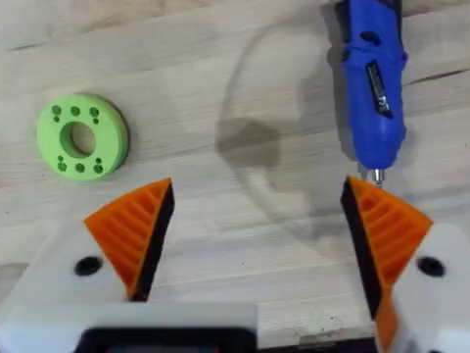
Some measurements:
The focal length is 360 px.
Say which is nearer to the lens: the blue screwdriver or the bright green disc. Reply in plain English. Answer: When the blue screwdriver and the bright green disc are compared by distance to the camera, the closer is the blue screwdriver.
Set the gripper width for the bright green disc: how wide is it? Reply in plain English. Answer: From the image, the width of the bright green disc is estimated at 0.091m.
